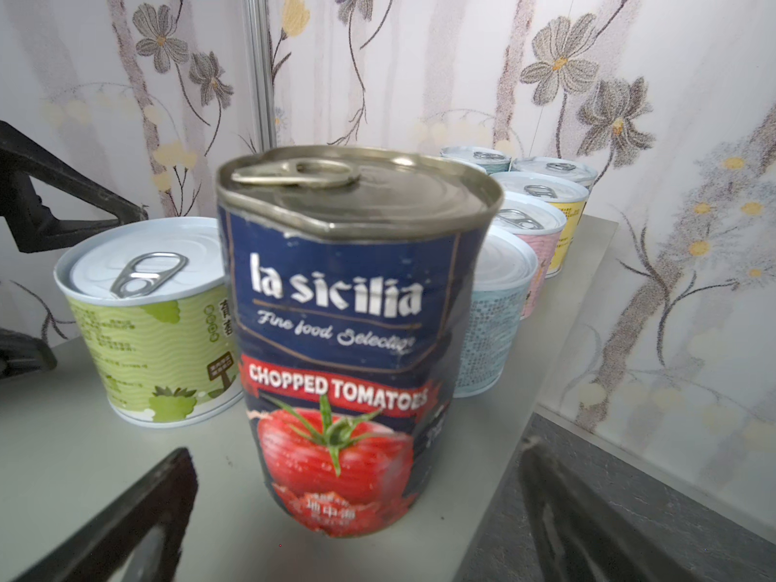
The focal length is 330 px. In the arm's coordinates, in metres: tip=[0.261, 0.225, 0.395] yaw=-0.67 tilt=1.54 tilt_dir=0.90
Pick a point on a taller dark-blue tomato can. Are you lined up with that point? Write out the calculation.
Taller dark-blue tomato can: at (342, 342)
Going straight down, the gripper lands at: (353, 467)
Offset right in the image ≈ -0.004 m
Offset up in the image ≈ 0.000 m
Image right, in the arm's axes = (cos(yaw), sin(yaw)) = (cos(-0.67), sin(-0.67)) = (0.784, -0.621)
Image up, in the arm's axes = (-sin(yaw), cos(yaw)) = (0.621, 0.784)
Move = offset right × image right + offset up × image up = -0.004 × (0.784, -0.621) + 0.000 × (0.621, 0.784) = (-0.003, 0.002) m
Goal = tip + move = (0.261, 0.225) + (-0.003, 0.002) = (0.258, 0.227) m
Distance to move = √((-0.003)² + 0.002²) = 0.004 m
Lined up (within 0.02 m)? 0.004 < 0.02, so yes
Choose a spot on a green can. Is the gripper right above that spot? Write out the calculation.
Green can: at (146, 328)
Going straight down, the gripper lands at: (353, 467)
Offset right in the image ≈ -0.075 m
Offset up in the image ≈ 0.037 m
Image right, in the arm's axes = (cos(yaw), sin(yaw)) = (cos(-0.67), sin(-0.67)) = (0.784, -0.621)
Image up, in the arm's axes = (-sin(yaw), cos(yaw)) = (0.621, 0.784)
Move = offset right × image right + offset up × image up = -0.075 × (0.784, -0.621) + 0.037 × (0.621, 0.784) = (-0.036, 0.076) m
Goal = tip + move = (0.261, 0.225) + (-0.036, 0.076) = (0.225, 0.301) m
Distance to move = √((-0.036)² + 0.076²) = 0.084 m
Lined up (within 0.02 m)? 0.084 ≥ 0.02, so no
